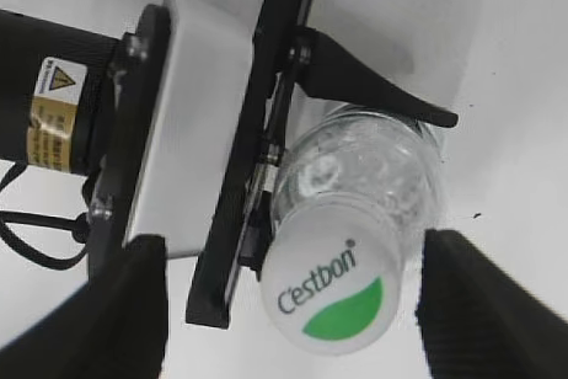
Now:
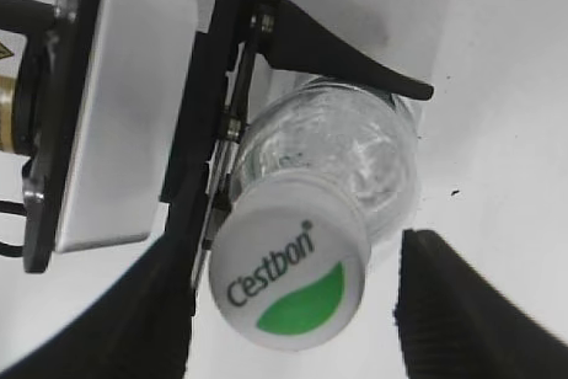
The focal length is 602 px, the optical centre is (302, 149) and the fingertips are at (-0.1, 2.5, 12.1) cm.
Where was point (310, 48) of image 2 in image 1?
[345, 79]
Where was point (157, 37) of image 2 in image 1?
[218, 75]
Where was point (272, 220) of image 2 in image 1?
[318, 238]
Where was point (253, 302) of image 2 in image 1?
[301, 310]
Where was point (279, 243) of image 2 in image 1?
[325, 258]
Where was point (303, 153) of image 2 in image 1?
[339, 177]
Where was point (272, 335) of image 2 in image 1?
[316, 339]
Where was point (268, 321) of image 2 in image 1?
[314, 327]
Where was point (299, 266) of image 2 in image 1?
[343, 278]
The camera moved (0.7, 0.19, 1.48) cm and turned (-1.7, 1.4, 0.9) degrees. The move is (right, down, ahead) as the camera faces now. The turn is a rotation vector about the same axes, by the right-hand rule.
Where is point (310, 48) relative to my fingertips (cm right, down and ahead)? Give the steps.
Same point in image 1: (345, 79)
Lens distortion: small
Corrected for the turn = (345, 79) rotated by (1.7, -1.4, -0.9) degrees = (329, 60)
Disparity in x = 329 - 310 = 19 px
Pixels from centre = 329 - 302 = 27 px
Depth = (focal length · move right - pixels from centre · move ahead) / disparity = (602 · 0.7 - 27 · 1.48) / 19 = (421.4 - 39.96) / 19 = 381.44 / 19 = 20.1 cm
Right of the camera = (x - centre x) · depth / focal length = (310 - 302) · 20.1 / 602 = 0.3 cm
Down from the camera = (y - centre y) · depth / focal length = (48 - 149) · 20.1 / 602 = -3.4 cm
Offset = (right, down, depth) - fingertips = (0.3, -3.4, 20.1) - (-0.1, 2.5, 12.1) = (0.4, -5.9, 8.0) cm
Between the fingers? no
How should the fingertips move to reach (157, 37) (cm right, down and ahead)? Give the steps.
Same point in image 1: (218, 75)
Lens distortion: small
Corrected for the turn = (218, 75) rotated by (1.7, -1.4, -0.9) degrees = (201, 58)
Disparity in x = 201 - 157 = 44 px
Pixels from centre = 201 - 302 = -101 px
Depth = (focal length · move right - pixels from centre · move ahead) / disparity = (602 · 0.7 - (-101) · 1.48) / 44 = (421.4 - (-149.48)) / 44 = 570.88 / 44 = 13.0 cm
Right of the camera = (x - centre x) · depth / focal length = (157 - 302) · 13.0 / 602 = -3.1 cm
Down from the camera = (y - centre y) · depth / focal length = (37 - 149) · 13.0 / 602 = -2.4 cm
Offset = (right, down, depth) - fingertips = (-3.1, -2.4, 13.0) - (-0.1, 2.5, 12.1) = (-3.0, -4.9, 0.9) cm
Between the fingers? no
